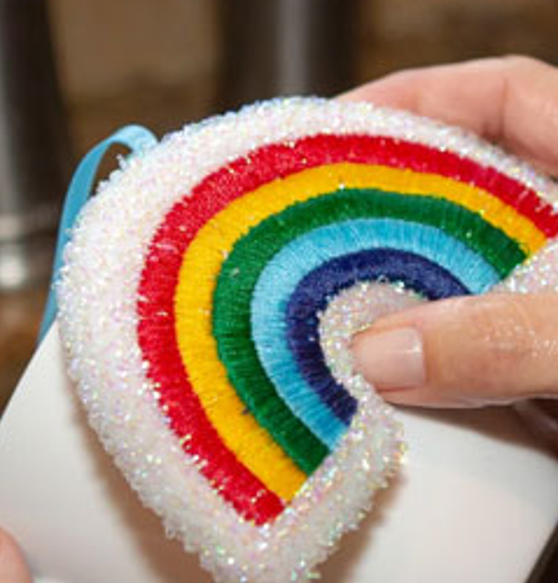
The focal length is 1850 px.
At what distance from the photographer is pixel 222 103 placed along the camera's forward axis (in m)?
0.80

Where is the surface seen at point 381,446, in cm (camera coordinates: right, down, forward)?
(2, 4, 44)

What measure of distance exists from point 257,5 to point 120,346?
373 millimetres

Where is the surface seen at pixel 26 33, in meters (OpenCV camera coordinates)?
(-0.10, -0.10, 0.73)

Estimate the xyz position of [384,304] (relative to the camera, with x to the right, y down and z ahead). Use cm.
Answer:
(3, 0, 46)

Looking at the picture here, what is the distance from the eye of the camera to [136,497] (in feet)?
1.49

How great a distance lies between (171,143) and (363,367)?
0.08 meters

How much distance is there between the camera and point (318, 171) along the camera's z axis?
1.52ft

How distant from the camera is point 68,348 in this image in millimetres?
439

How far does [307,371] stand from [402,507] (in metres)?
0.04

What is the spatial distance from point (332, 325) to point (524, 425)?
0.07 meters

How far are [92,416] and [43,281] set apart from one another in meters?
0.31

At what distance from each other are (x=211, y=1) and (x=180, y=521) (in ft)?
1.65

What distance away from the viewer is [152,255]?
440mm

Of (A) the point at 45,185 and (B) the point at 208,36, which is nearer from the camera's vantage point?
(A) the point at 45,185

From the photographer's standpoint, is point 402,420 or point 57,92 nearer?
point 402,420

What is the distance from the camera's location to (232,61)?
0.80 meters

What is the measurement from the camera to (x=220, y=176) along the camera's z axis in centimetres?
46

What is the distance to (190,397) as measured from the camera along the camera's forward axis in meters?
0.42

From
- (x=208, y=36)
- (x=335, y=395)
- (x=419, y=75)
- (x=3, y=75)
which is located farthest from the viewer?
(x=208, y=36)

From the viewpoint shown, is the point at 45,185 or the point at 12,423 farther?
the point at 45,185

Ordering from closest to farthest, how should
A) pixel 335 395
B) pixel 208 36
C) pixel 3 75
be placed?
pixel 335 395, pixel 3 75, pixel 208 36

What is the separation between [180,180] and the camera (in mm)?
457
